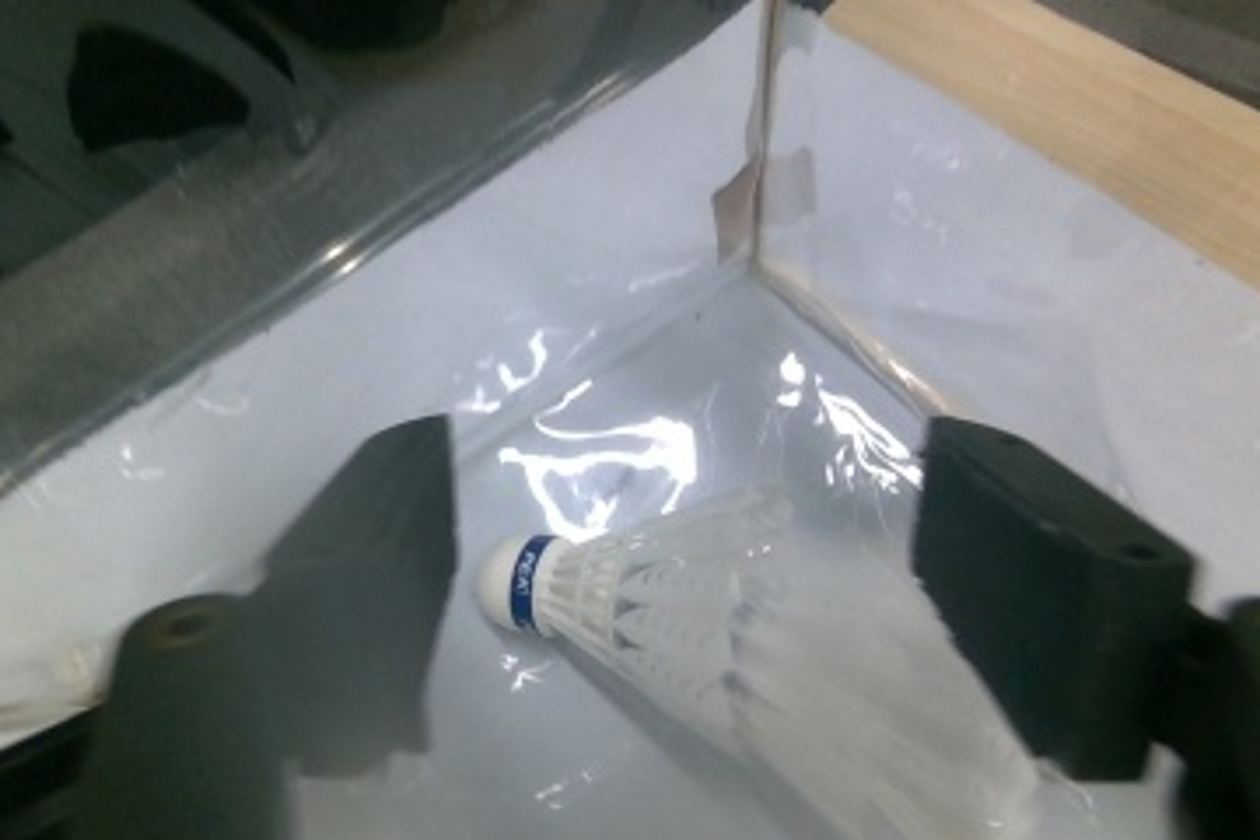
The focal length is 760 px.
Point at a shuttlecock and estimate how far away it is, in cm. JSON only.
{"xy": [764, 628], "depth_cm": 20.3}
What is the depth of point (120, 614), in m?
0.223
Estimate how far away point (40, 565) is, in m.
0.234
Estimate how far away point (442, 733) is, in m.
0.199
